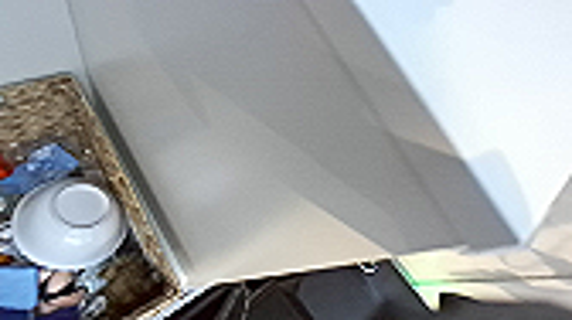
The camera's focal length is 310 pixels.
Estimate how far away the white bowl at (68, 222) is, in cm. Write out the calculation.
Real size: about 15.6 cm
Edge pixels: (68, 182), (68, 267)
Size in the image = 267 - 182 = 85 px
Distance from the camera = focal length * real size / size in the image = 310 * 15.6 / 85 = 56.9 cm
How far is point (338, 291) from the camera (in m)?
0.63
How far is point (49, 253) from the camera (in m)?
0.54
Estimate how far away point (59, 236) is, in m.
0.55
